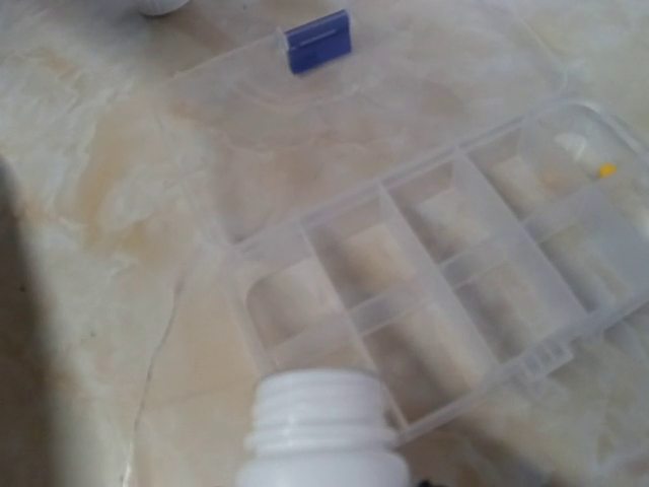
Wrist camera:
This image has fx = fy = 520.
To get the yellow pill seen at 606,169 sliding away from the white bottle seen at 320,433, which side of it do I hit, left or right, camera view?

left

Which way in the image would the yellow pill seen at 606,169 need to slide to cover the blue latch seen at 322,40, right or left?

left

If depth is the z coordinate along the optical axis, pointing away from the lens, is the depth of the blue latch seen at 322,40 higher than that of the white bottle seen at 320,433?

yes

